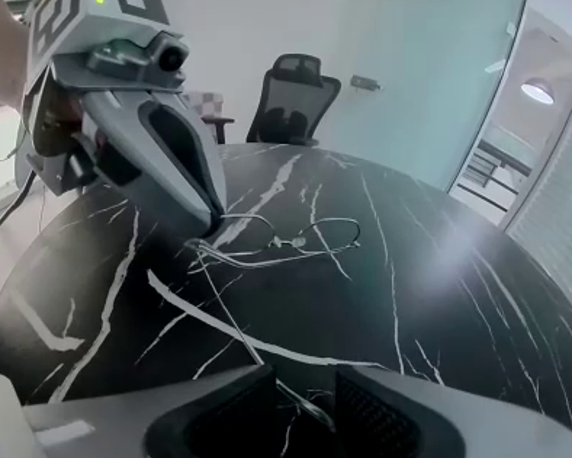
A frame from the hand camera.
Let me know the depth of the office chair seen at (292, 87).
1322 mm
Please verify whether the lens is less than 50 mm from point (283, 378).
no
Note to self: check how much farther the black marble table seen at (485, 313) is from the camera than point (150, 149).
52 mm
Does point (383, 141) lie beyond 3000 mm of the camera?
no
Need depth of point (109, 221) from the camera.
199 mm
